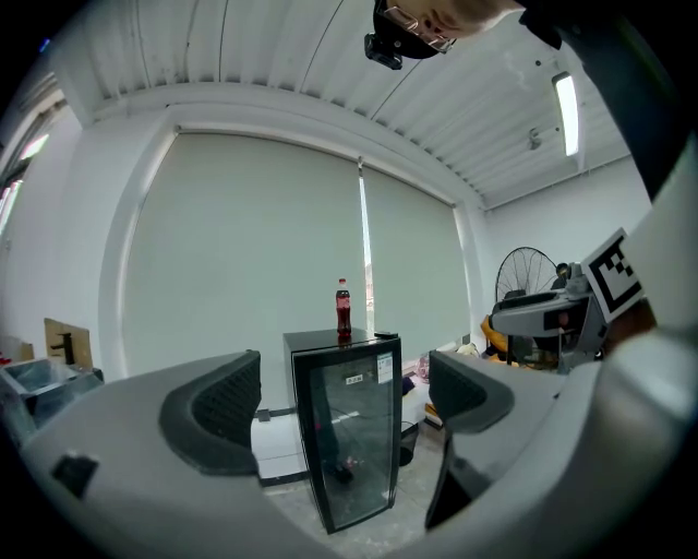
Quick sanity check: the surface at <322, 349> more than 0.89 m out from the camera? nope
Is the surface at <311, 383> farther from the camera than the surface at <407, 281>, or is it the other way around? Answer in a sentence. Measured from the camera, the farther of the surface at <311, 383> and the surface at <407, 281> is the surface at <407, 281>.
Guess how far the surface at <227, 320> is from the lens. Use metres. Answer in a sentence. The surface at <227, 320> has a depth from the camera of 0.8 m.
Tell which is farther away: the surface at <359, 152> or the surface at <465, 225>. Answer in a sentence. Of the surface at <359, 152> and the surface at <465, 225>, the more remote from the camera is the surface at <465, 225>.
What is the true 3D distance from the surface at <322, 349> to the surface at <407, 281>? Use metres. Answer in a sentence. The surface at <322, 349> and the surface at <407, 281> sit about 1.2 m from each other.
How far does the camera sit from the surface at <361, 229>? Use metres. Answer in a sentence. From where the picture was taken, the surface at <361, 229> is about 1.3 m away.
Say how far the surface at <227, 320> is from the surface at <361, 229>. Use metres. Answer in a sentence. The 3D distance between the surface at <227, 320> and the surface at <361, 229> comes to 1.1 m.
